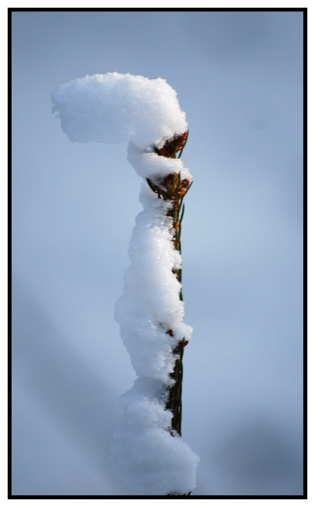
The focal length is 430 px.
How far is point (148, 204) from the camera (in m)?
0.140
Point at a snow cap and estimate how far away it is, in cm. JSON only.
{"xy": [119, 109], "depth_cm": 12.9}
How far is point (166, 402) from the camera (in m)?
0.133
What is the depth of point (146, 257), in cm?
13.1
